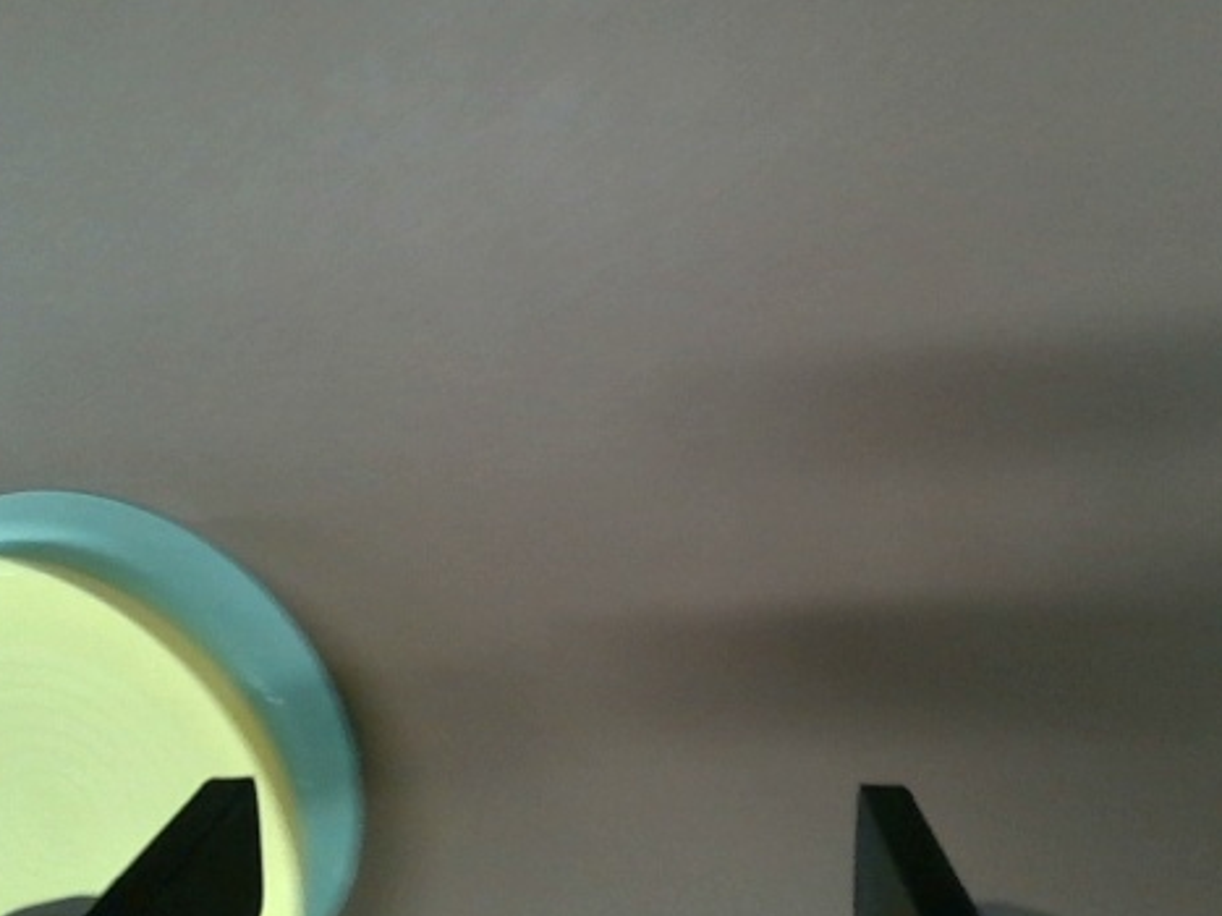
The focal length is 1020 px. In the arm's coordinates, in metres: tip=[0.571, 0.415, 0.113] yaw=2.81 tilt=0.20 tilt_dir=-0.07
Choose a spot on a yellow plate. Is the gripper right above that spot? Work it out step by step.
Yellow plate: at (6, 723)
Spot straight below the gripper: (677, 587)
Offset right in the picture ≈ -0.210 m
Offset up in the picture ≈ -0.050 m
Picture right, in the arm's axes = (cos(yaw), sin(yaw)) = (cos(2.81), sin(2.81)) = (-0.946, 0.326)
Picture up, in the arm's axes = (-sin(yaw), cos(yaw)) = (-0.326, -0.946)
Move = offset right × picture right + offset up × picture up = -0.210 × (-0.946, 0.326) + (-0.050) × (-0.326, -0.946) = (0.215, -0.021) m
Target = tip + move = (0.571, 0.415) + (0.215, -0.021) = (0.786, 0.394) m
Distance to move = √(0.215² + (-0.021)²) = 0.216 m
Lined up (within 0.02 m)? 0.216 ≥ 0.02, so no
